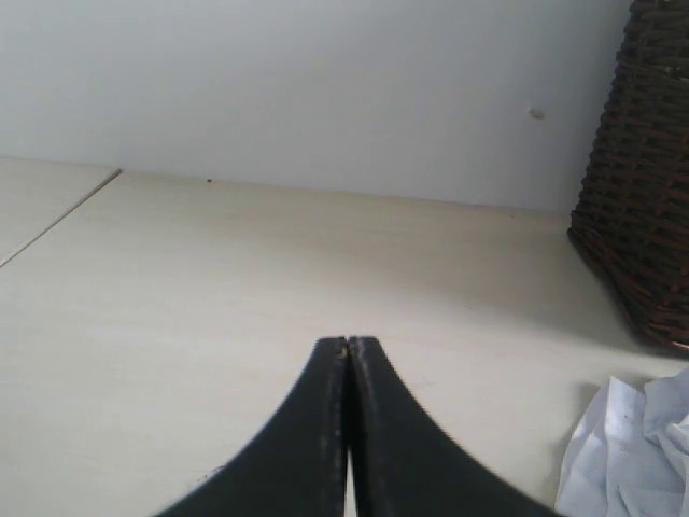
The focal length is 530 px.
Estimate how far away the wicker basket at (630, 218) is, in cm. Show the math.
Actual size ~ 28.4 cm
Opposite edges: (629, 22), (629, 320)
Apparent size = 320 - 22 = 298 px
Depth = focal length * actual size / apparent size = 530 * 28.4 / 298 = 50.5 cm
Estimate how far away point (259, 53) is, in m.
0.633
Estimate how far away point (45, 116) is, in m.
0.713
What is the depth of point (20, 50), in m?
0.671
